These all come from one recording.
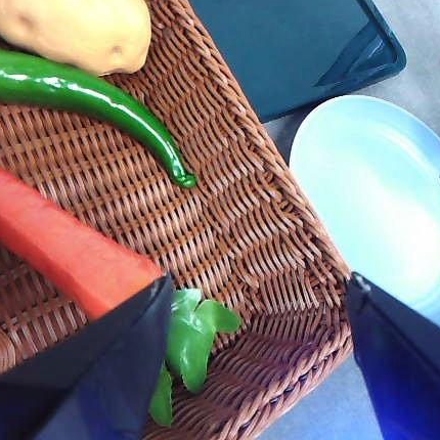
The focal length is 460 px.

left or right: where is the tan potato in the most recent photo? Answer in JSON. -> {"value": "left"}
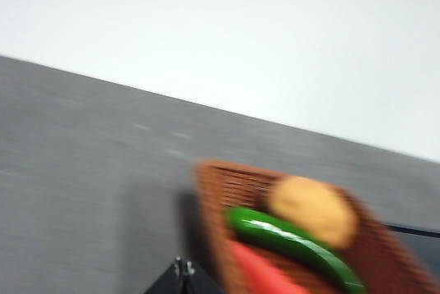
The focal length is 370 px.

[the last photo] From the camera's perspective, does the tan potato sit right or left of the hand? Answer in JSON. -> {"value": "right"}
